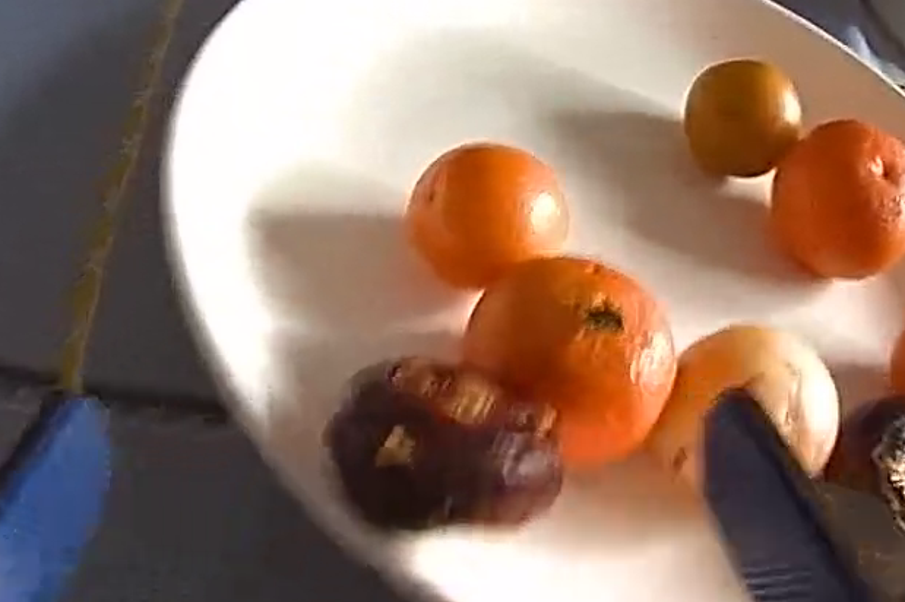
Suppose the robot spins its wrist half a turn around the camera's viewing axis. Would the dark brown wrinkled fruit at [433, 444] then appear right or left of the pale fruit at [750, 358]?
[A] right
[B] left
A
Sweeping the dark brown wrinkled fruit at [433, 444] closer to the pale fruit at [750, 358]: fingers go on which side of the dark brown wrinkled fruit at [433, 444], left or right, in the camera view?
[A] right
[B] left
B
